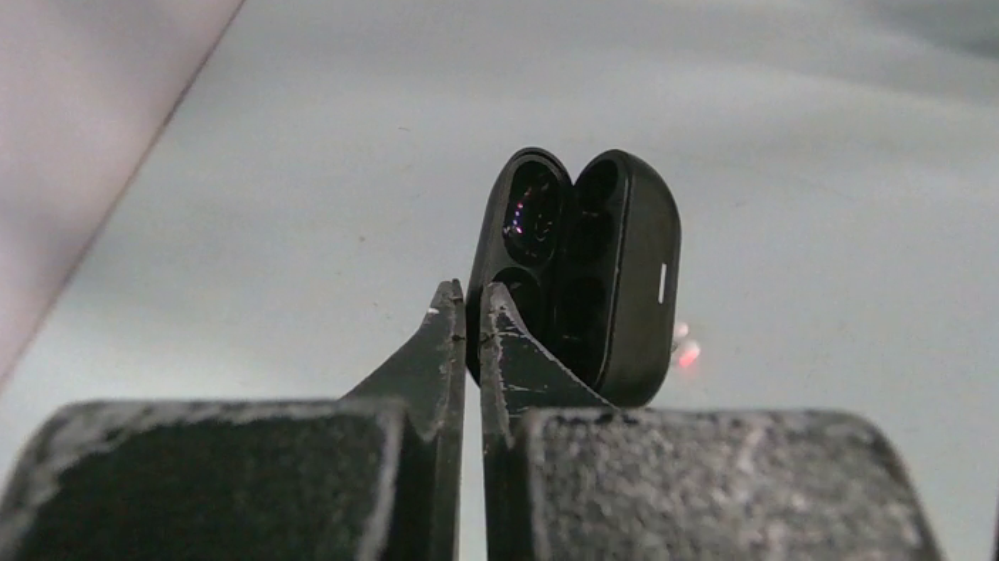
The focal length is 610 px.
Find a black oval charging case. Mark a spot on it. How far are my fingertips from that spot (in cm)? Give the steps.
Where the fingertips would meet: pixel (478, 299), depth ≈ 14.9 cm
Black oval charging case: pixel (579, 247), depth ≈ 14.7 cm
Forward = object depth - fingertip depth = 14.7 - 14.9 = -0.2 cm
Right of the fingertips ≈ 2.4 cm
Down from the fingertips ≈ -1.3 cm
Straight-line distance = √(forward² + right² + down²) = √((-0.2)² + 2.4² + (-1.3)²) = 2.7 cm
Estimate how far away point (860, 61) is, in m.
0.476
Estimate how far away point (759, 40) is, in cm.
50.0
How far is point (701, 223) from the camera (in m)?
0.452
